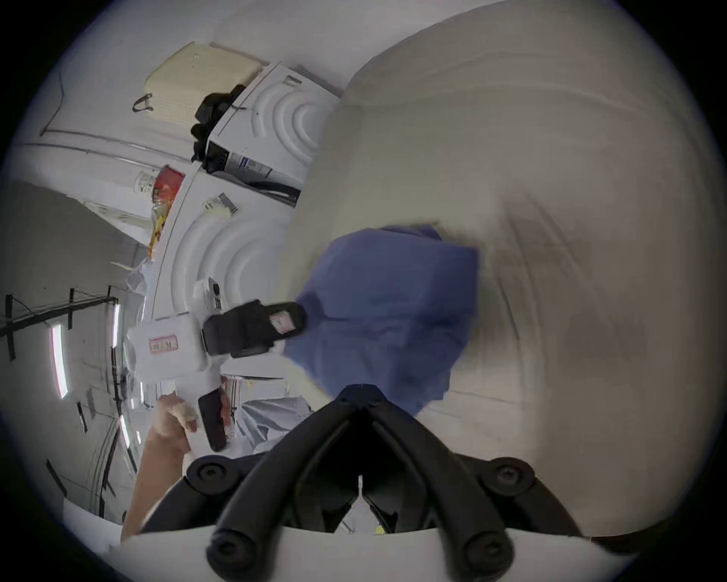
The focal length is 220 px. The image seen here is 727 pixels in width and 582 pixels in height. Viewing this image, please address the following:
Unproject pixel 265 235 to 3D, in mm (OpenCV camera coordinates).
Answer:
(-289, -165, 582)

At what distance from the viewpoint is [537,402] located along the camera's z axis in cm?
8.3

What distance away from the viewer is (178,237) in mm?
423

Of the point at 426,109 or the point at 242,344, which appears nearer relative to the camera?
the point at 242,344

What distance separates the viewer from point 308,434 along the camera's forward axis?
0.202ft

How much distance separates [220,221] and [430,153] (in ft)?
1.853

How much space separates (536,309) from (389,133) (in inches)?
10.79

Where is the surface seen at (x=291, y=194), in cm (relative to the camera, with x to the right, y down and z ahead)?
(-26.1, -35.3, 70.6)

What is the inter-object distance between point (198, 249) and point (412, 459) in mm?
636

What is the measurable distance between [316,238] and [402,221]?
0.585 feet

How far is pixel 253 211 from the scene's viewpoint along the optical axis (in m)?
0.554

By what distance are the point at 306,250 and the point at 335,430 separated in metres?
0.327

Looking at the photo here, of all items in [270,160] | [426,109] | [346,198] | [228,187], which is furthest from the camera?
[270,160]

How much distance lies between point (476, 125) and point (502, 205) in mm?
94

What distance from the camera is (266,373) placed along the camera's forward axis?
24.45 inches

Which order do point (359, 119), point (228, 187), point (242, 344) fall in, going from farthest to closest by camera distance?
point (228, 187) → point (359, 119) → point (242, 344)

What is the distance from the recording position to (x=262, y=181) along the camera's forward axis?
25.77 inches

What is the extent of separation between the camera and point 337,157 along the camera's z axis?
1.173ft

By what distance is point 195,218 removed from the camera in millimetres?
449

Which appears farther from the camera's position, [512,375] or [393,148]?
[393,148]

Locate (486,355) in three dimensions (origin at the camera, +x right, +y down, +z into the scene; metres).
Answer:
(0.077, 0.040, 0.117)

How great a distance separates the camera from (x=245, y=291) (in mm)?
549
